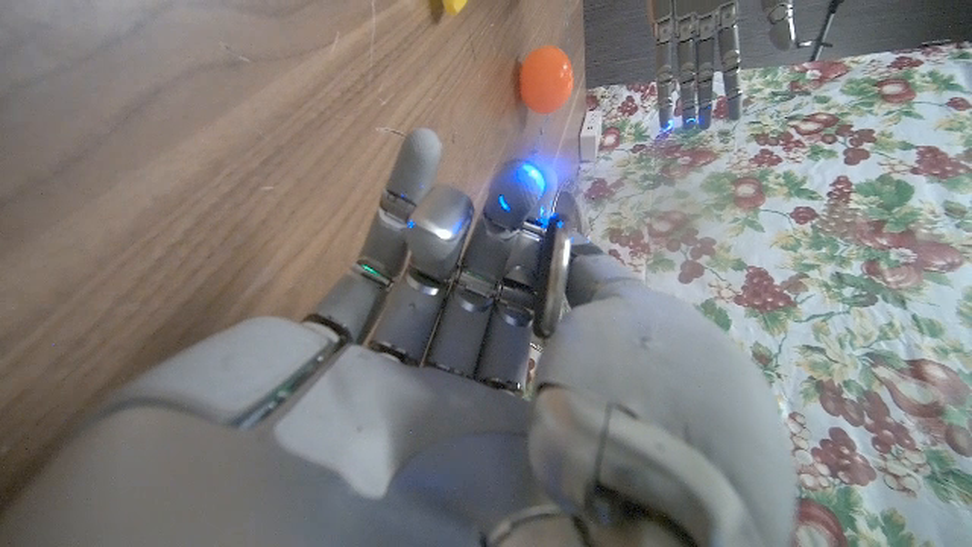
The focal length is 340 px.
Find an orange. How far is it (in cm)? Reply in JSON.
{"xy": [544, 70], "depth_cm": 44.1}
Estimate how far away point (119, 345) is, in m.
0.12
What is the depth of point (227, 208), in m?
0.15
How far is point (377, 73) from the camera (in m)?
0.23
